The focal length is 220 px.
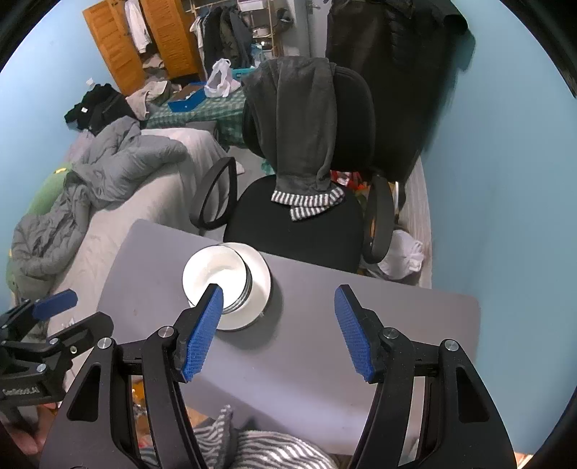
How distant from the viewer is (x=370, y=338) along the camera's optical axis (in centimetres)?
7.7

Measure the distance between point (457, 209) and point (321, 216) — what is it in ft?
1.556

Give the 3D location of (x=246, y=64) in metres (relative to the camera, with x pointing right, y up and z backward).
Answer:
(-0.288, 1.487, -1.522)

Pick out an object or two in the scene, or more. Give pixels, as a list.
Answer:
- blue wall (505, 180)

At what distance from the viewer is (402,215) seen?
3.660 feet

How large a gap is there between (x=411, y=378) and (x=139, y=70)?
295.9 cm

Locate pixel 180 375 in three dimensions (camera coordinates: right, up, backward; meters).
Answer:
(-0.035, -0.049, -0.061)

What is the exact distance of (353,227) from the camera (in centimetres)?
71.7

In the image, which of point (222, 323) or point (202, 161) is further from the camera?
point (202, 161)

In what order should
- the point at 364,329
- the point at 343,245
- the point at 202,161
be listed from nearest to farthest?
the point at 364,329 → the point at 343,245 → the point at 202,161

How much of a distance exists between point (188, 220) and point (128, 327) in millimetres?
787

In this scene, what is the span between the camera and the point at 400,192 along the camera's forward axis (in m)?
1.095

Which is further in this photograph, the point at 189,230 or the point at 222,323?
the point at 189,230

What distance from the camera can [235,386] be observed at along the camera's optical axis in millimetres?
358

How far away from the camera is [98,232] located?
0.892 meters

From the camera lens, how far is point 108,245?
2.759 feet

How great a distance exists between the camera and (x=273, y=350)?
1.264 ft

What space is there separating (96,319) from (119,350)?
0.061m
